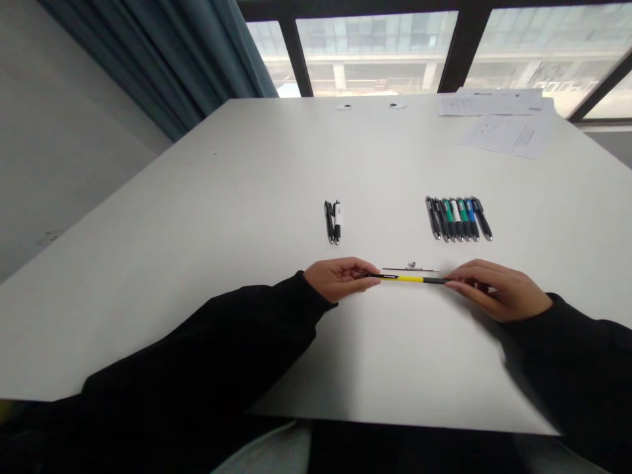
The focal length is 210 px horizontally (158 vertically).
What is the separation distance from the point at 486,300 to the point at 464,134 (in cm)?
65.6

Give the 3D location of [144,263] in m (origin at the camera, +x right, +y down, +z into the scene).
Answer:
(-0.272, 0.057, 0.411)

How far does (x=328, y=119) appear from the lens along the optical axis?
71.8 centimetres

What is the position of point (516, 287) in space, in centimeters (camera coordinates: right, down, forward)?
(22.3, 7.5, 18.8)

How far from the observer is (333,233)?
38.5cm

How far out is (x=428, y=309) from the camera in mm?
267

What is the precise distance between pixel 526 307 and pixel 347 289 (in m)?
0.205

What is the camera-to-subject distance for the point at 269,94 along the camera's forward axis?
3.500 ft

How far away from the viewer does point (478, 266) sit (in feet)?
0.731

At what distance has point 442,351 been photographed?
0.235 meters

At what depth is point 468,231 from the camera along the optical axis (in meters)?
0.323

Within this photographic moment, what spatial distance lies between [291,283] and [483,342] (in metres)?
0.274

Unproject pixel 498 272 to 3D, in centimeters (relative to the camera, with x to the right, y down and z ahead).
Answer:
(21.5, 5.7, 20.3)

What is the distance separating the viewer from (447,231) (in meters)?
0.332

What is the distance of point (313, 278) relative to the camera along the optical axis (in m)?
0.265
